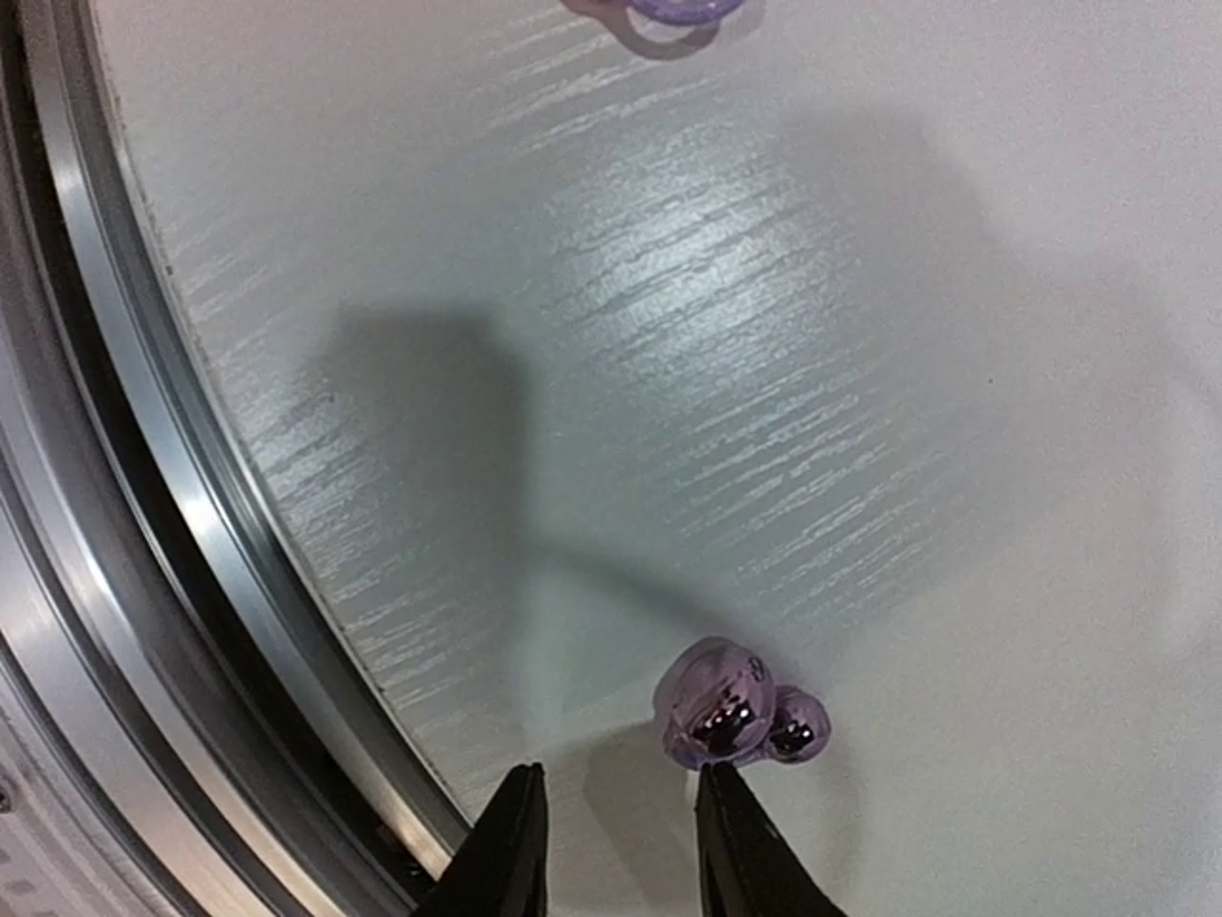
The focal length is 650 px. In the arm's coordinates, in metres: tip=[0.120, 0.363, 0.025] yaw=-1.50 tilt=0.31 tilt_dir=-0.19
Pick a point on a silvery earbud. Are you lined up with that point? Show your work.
Silvery earbud: at (736, 711)
Spot straight below the gripper: (613, 741)
Error right in the picture: about 0.019 m
Error up in the picture: about 0.012 m
Picture right, in the arm's axes = (cos(yaw), sin(yaw)) = (cos(-1.50), sin(-1.50)) = (0.071, -0.997)
Picture up, in the arm's axes = (-sin(yaw), cos(yaw)) = (0.997, 0.071)
Move = error right * picture right + error up * picture up = 0.019 * (0.071, -0.997) + 0.012 * (0.997, 0.071) = (0.013, -0.018) m
Target = tip + move = (0.120, 0.363) + (0.013, -0.018) = (0.133, 0.345) m
Length of the move = sqrt(0.013^2 + (-0.018)^2) = 0.022 m
Lined up (within 0.02 m)? 0.022 >= 0.02, so no
